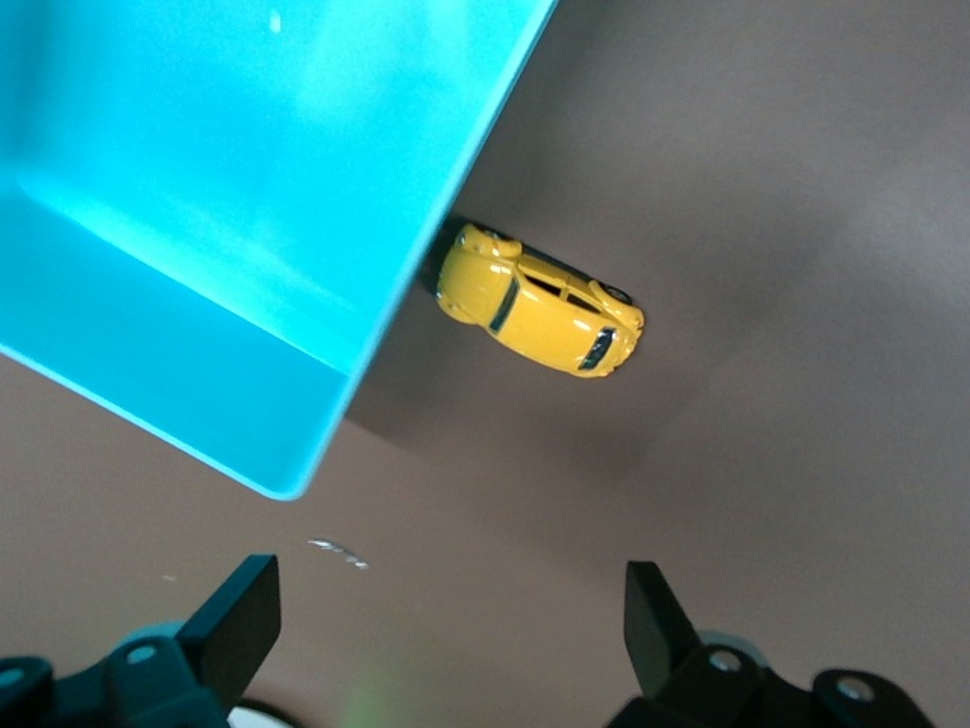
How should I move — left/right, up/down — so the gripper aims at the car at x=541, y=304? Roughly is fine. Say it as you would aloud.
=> Right thirty-five millimetres; up eighty-three millimetres
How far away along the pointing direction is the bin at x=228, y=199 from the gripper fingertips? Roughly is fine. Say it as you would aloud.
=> One hundred sixty-one millimetres
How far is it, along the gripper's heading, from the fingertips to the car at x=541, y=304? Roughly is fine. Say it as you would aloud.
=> One hundred twenty-two millimetres
